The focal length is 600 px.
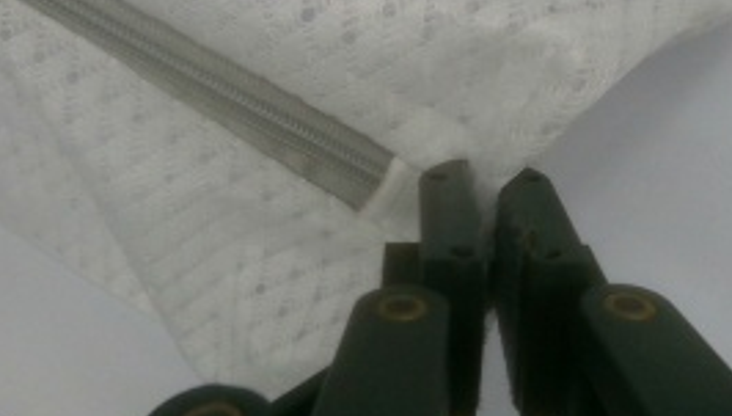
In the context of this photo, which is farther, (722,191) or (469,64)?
(722,191)

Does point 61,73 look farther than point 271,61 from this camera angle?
Yes

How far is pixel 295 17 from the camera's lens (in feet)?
0.367

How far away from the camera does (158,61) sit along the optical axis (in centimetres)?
13.1

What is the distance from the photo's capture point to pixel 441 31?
0.347 ft

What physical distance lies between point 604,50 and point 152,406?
0.489 feet

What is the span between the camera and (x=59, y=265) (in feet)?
0.578

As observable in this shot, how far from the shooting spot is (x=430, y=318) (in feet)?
0.224

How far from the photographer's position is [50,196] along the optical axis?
155 millimetres

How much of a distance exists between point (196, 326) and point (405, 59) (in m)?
0.076

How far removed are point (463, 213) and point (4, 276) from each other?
14.9 centimetres

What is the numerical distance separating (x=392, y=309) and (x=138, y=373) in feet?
0.417

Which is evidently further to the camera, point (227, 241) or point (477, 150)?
point (227, 241)

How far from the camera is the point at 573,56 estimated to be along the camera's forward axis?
9.6 centimetres

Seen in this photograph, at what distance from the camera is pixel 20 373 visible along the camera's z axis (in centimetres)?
18.1

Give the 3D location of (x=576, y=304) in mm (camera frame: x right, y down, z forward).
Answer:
(25, 11, 69)

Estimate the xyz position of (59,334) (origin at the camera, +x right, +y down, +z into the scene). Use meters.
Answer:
(-0.085, 0.035, 0.178)

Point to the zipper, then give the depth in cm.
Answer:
[127,45], 13.3 cm
